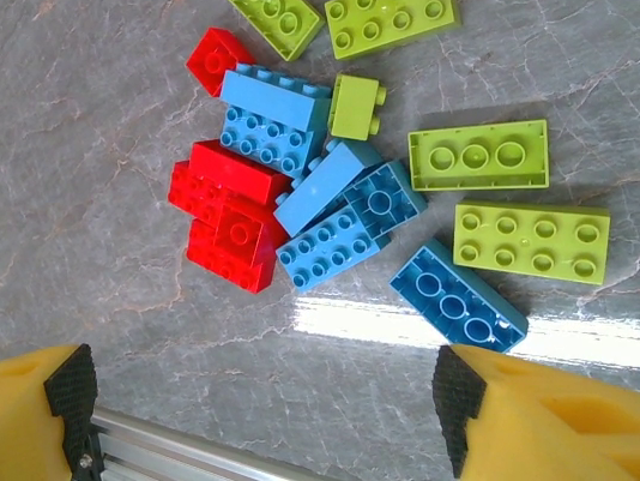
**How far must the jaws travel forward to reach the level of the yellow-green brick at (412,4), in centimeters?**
18.0 centimeters

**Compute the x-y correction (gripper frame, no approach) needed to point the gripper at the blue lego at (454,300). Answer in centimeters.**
right 10.2 centimeters / down 8.9 centimeters

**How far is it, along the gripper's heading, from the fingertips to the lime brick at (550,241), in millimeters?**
114 millimeters

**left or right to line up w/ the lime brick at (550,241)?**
right

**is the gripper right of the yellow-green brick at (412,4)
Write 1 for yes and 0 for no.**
0

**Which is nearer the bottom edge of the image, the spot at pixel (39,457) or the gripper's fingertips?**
the spot at pixel (39,457)

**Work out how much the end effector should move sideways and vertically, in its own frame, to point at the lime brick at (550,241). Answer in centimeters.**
right 13.3 centimeters / down 4.3 centimeters

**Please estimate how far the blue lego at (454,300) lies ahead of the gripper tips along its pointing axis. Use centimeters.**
12.8 centimeters

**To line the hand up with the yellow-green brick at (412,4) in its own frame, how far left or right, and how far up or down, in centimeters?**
right 7.5 centimeters / up 5.4 centimeters

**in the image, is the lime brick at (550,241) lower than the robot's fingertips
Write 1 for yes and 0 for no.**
0

